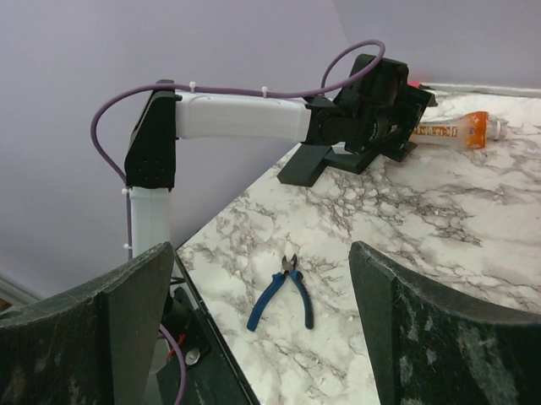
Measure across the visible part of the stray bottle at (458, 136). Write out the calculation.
Actual span ~ 5.3 cm
Endpoints: (457, 118), (460, 148)
Apparent span = sqrt((460 - 457)**2 + (148 - 118)**2) = 30 px
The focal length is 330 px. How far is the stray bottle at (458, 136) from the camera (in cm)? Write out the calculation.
Distance from the camera = focal length * actual span / apparent span = 330 * 5.3 / 30 = 58.3 cm
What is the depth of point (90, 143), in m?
0.713
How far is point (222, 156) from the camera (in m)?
0.873
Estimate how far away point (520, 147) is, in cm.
54.3
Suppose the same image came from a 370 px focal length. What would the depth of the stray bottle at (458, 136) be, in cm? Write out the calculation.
Distance from the camera = focal length * actual span / apparent span = 370 * 5.3 / 30 = 65.4 cm
